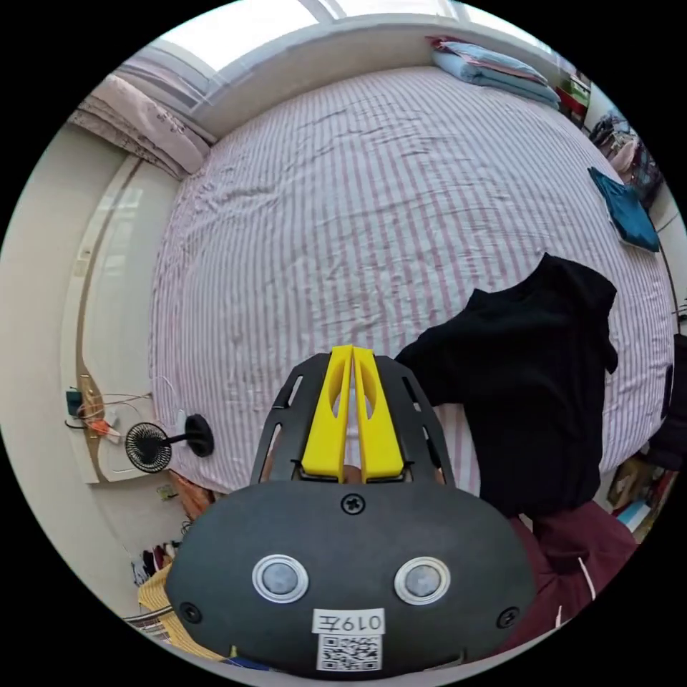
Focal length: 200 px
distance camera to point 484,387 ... 38.4 centimetres
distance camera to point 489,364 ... 38.2 centimetres
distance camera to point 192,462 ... 72.5 centimetres
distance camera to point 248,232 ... 66.0 centimetres
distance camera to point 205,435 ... 67.9 centimetres
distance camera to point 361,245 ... 52.0 centimetres
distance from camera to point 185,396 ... 74.7 centimetres
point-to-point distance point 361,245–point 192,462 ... 119.3 centimetres
